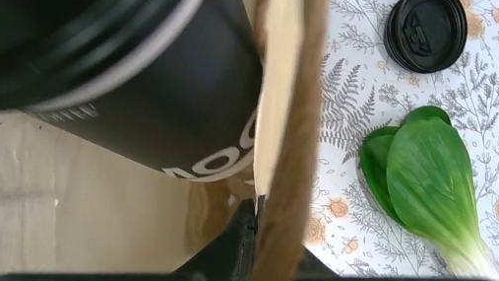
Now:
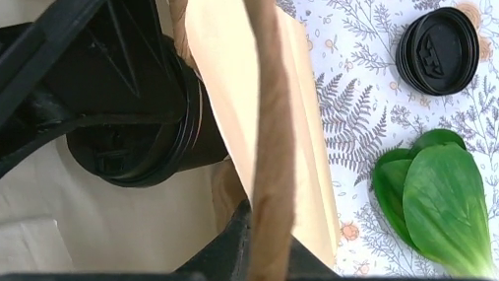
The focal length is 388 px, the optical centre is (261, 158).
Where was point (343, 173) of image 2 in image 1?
[331, 150]
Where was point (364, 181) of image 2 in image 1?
[352, 159]
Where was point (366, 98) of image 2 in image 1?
[354, 77]
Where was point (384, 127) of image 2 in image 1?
[372, 106]
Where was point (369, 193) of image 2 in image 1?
[357, 171]
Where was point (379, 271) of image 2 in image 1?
[368, 248]
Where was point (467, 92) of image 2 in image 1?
[457, 69]
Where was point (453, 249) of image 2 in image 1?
[437, 224]
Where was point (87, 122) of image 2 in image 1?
moved
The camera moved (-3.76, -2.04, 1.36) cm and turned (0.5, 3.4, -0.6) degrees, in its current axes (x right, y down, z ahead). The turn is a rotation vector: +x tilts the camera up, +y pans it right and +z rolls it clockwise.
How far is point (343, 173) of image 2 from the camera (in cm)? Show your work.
Match in image 1: (331, 150)
Lens distortion: small
Corrected for the turn = (331, 150) rotated by (-0.5, -3.4, 0.6) degrees = (308, 154)
Shift in x = 308 - 343 = -35 px
Pixels from centre = 308 - 261 = 47 px
Depth = (focal length * move right - pixels from centre * move ahead) / shift = (388 * (-3.76) - 47 * 1.36) / (-35) = (-1458.88 - 63.92) / (-35) = -1522.8 / (-35) = 43.5 cm
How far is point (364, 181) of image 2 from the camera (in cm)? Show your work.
Match in image 1: (352, 159)
Lens distortion: small
Corrected for the turn = (352, 159) rotated by (-0.5, -3.4, 0.6) degrees = (328, 163)
Shift in x = 328 - 364 = -36 px
Pixels from centre = 328 - 261 = 67 px
Depth = (focal length * move right - pixels from centre * move ahead) / shift = (388 * (-3.76) - 67 * 1.36) / (-36) = (-1458.88 - 91.12) / (-36) = -1550 / (-36) = 43.1 cm
